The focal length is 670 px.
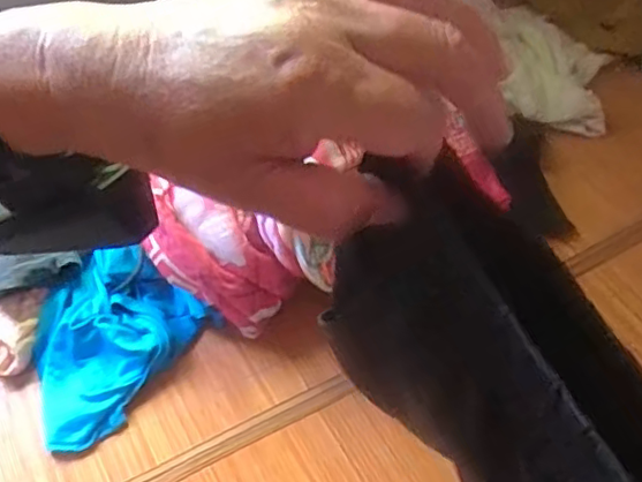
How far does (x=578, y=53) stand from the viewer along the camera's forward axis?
1.18m

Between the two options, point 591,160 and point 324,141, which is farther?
point 591,160

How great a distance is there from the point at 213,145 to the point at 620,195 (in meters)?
0.94

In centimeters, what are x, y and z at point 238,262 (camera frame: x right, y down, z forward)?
(-9.4, 2.4, 75.5)

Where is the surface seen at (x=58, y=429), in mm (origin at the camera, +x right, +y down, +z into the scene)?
(-276, 198, 700)

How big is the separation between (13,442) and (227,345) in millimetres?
248

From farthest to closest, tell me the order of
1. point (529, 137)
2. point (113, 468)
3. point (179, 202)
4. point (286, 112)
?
point (529, 137) → point (179, 202) → point (113, 468) → point (286, 112)

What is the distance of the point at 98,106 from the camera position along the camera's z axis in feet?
0.68

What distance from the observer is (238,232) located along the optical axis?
29.96 inches

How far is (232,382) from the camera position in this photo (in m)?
0.77

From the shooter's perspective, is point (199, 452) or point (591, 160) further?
point (591, 160)

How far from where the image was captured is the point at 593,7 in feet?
3.95

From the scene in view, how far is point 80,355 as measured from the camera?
0.75m

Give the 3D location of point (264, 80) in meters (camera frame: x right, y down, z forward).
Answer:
(-0.016, -0.047, 0.193)

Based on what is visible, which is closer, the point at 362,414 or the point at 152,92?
the point at 152,92

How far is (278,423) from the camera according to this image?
0.74m

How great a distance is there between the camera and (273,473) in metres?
0.71

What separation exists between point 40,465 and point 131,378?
12.3 centimetres

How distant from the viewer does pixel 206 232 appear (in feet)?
2.48

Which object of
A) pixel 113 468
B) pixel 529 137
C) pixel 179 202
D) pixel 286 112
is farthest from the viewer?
pixel 529 137

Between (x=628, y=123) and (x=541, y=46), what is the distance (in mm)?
193

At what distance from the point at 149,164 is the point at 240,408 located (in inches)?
22.28

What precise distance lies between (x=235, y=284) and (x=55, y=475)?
26.7cm
